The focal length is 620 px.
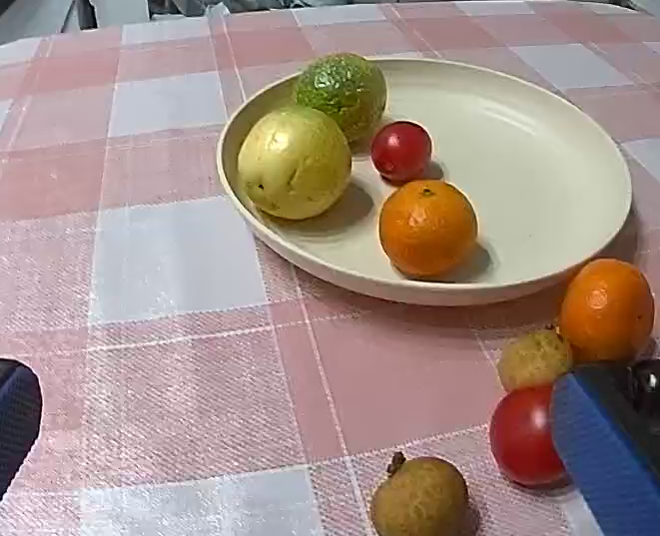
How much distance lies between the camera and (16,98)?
0.436 metres

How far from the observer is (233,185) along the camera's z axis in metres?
0.329

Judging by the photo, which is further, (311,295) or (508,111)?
(508,111)

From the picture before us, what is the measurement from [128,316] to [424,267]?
14.0 centimetres

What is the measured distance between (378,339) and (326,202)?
0.278ft

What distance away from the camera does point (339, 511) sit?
0.691 feet

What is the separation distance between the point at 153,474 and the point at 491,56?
1.480 feet

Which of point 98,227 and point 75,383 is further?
point 98,227

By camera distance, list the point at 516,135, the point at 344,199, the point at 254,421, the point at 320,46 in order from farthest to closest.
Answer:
the point at 320,46, the point at 516,135, the point at 344,199, the point at 254,421

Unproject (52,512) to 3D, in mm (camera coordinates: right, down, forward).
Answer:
(-100, 94, 198)

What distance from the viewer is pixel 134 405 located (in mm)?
238

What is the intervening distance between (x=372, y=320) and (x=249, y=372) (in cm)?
6.3

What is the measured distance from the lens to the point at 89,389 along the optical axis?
0.794 ft

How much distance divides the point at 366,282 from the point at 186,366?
3.37 inches

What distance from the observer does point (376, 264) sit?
0.306 metres

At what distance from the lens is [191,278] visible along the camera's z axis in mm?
296

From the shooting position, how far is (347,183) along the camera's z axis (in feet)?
1.186

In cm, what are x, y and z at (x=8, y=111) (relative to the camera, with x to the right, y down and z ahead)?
(-24.8, -11.6, 41.7)

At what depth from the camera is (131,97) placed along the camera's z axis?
1.440 feet

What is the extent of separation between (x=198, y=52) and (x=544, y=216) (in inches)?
13.20

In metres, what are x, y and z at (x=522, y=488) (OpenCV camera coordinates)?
(0.073, 0.085, 0.216)

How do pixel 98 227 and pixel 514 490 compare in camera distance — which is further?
pixel 98 227

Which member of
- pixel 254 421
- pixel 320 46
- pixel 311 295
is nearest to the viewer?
pixel 254 421
